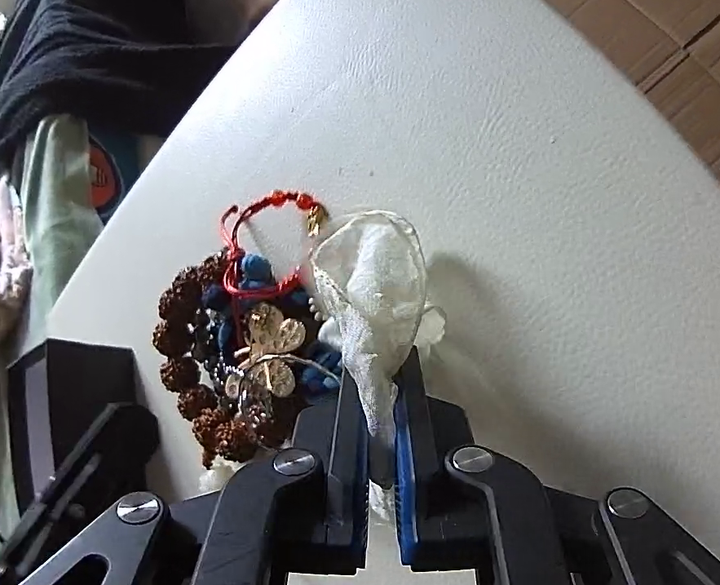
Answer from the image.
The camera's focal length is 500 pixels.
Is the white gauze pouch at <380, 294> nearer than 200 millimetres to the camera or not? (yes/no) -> Yes.
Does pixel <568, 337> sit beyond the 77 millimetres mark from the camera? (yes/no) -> Yes.
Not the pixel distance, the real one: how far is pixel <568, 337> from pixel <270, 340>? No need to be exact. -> 100 millimetres.
